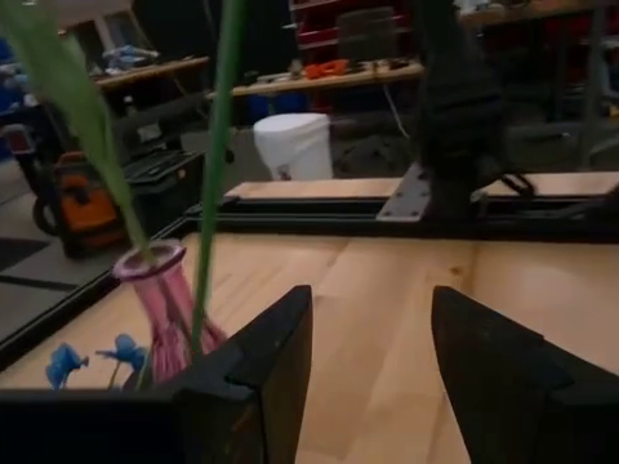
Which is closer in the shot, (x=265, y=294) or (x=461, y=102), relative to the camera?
(x=461, y=102)

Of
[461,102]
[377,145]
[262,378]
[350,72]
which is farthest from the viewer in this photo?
[377,145]

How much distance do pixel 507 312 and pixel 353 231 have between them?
0.676 ft

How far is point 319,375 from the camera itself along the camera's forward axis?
1.004 feet

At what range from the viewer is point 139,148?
11.243 ft

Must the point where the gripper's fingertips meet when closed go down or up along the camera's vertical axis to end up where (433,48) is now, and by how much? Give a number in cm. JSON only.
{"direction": "up", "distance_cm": 19.1}

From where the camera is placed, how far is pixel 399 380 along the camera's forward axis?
28.4 cm

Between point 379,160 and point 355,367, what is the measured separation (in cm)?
277.8

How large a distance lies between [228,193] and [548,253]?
48.7 centimetres

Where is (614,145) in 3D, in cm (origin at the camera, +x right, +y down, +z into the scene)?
(187.2, -53.5, 241.7)

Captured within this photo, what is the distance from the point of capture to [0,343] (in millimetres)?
412

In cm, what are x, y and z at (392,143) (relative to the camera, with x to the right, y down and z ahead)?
(58.8, -62.0, 290.9)

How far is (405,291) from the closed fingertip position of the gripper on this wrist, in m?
0.274

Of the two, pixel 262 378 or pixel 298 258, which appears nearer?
pixel 262 378

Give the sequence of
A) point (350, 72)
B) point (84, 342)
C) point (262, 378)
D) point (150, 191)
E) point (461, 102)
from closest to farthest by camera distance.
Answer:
point (262, 378)
point (461, 102)
point (84, 342)
point (150, 191)
point (350, 72)

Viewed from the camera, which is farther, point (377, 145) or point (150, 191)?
point (377, 145)

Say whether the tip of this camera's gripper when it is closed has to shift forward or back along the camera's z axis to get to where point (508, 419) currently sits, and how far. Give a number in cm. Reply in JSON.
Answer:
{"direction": "back", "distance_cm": 4.2}

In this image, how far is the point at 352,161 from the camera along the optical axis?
9.970 feet

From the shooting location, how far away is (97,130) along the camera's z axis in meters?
0.198

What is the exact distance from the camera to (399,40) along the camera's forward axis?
2.931 meters

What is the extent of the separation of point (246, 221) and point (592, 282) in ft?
1.286

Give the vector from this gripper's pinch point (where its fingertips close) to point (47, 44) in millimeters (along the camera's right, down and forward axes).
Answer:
(-131, -101, 80)

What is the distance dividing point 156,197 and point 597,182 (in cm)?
204.5

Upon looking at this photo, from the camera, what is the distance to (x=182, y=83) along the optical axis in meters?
3.778

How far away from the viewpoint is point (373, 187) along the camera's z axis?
1.949 feet

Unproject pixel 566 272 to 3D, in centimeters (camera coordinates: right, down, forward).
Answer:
(22.3, 3.5, 34.5)

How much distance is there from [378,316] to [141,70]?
3.719 m
